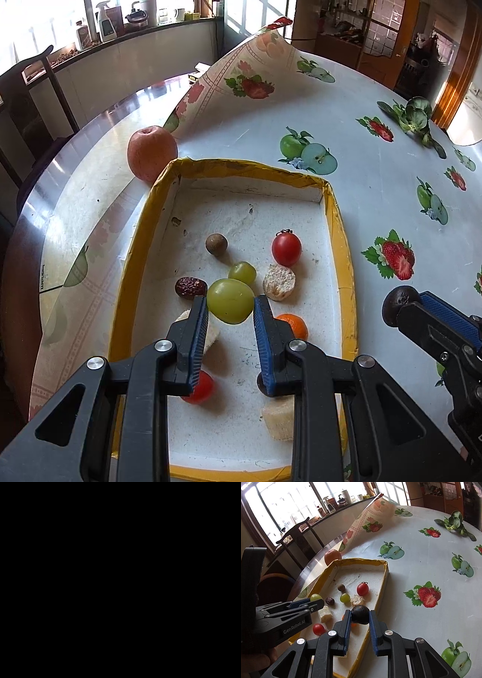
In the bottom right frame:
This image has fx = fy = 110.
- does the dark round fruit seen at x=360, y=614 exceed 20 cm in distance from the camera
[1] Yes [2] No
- 2
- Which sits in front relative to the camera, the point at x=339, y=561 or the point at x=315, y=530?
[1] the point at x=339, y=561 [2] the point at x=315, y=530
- 1
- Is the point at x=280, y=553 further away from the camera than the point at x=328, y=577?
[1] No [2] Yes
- 2
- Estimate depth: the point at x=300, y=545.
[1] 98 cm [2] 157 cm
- 1
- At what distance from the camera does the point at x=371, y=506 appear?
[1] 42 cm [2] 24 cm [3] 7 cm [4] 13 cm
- 1
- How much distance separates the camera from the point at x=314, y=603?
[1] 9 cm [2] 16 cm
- 2
